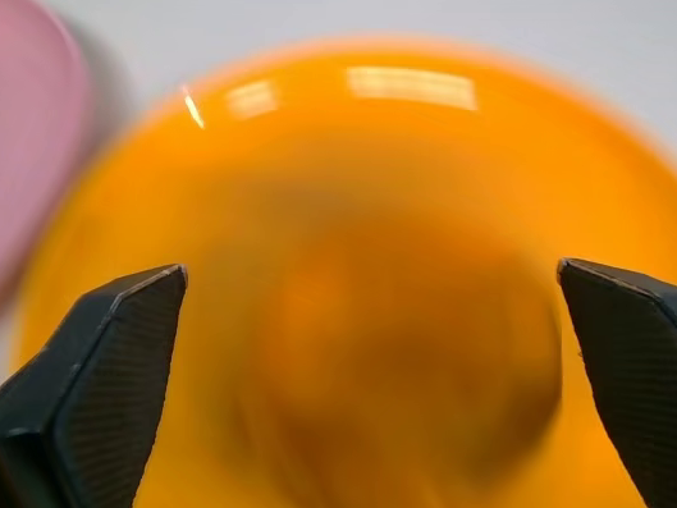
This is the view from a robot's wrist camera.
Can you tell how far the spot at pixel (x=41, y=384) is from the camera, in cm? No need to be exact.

Approximately 6 cm.

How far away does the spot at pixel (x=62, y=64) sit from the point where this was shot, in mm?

Approximately 184 mm.

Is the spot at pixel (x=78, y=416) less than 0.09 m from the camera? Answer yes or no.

Yes.

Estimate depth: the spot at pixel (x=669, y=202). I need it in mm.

Approximately 151 mm.

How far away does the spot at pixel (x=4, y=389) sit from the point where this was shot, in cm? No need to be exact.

Approximately 6 cm.

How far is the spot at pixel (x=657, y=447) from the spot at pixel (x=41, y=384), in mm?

Approximately 83 mm.

